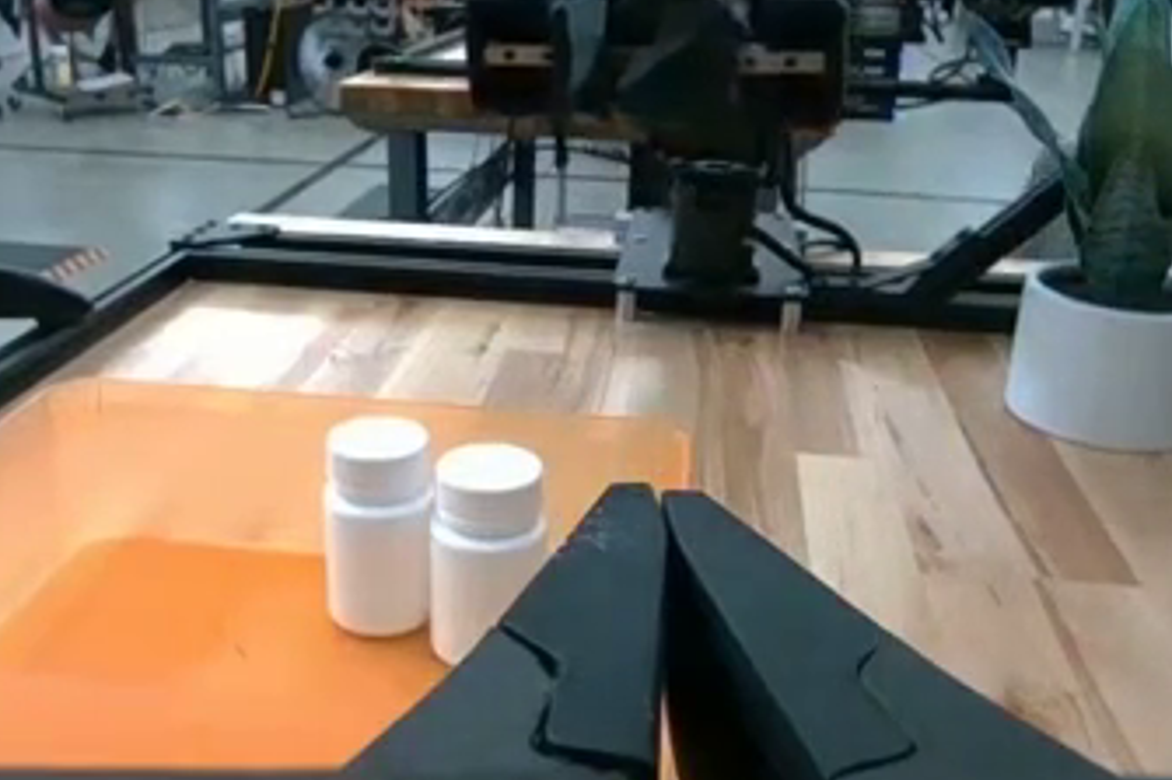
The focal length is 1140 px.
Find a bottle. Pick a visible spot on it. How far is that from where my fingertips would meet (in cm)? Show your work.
Where the fingertips would meet: pixel (670, 551), depth: about 11.0 cm
Bottle: pixel (372, 445), depth: about 39.7 cm
Forward = object depth - fingertip depth = 39.7 - 11.0 = 28.7 cm
Right of the fingertips: about -7.7 cm
Down from the fingertips: about 1.3 cm
Distance = sqrt(forward^2 + right^2 + down^2) = sqrt(28.7^2 + (-7.7)^2 + 1.3^2) = 29.7 cm
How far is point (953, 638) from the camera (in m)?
0.422
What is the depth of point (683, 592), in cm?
8.6
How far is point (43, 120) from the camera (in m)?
5.116
